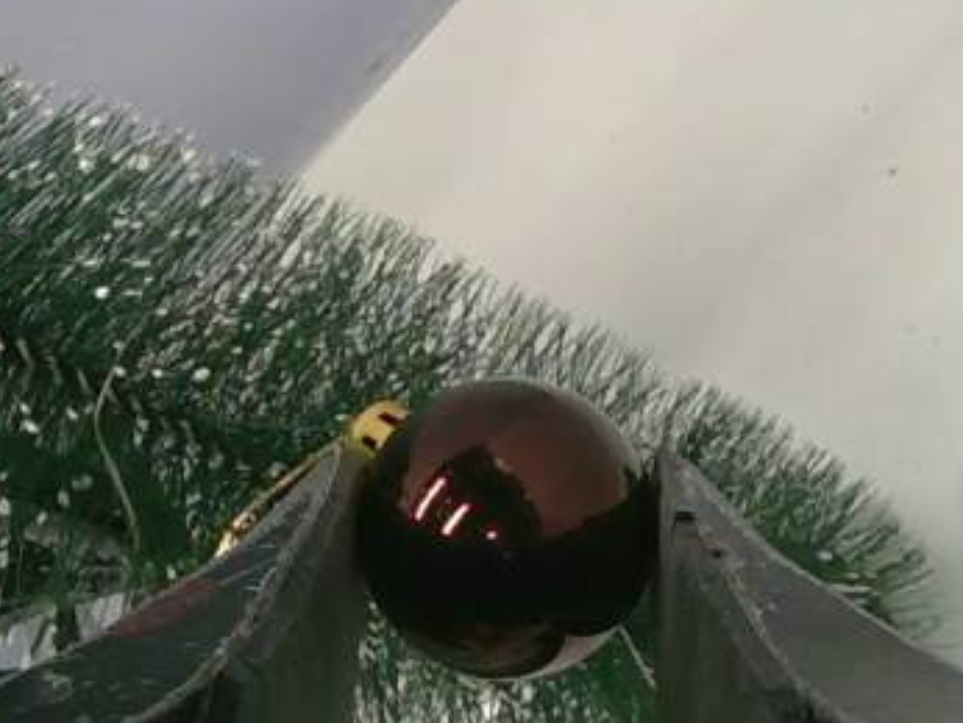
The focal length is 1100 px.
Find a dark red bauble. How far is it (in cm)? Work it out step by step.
Position in the image: (507, 532)
Edges: (402, 632), (611, 423)
Apparent span = sqrt((611 - 402)^2 + (632 - 423)^2) = 296 px
True span ≈ 3.5 cm
Depth = focal length * true span / apparent span = 1100 * 3.5 / 296 = 13.0 cm
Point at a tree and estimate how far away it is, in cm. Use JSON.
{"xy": [26, 326], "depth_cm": 15.7}
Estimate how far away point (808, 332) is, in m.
0.449
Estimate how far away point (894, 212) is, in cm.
45.2
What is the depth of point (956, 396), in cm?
41.3
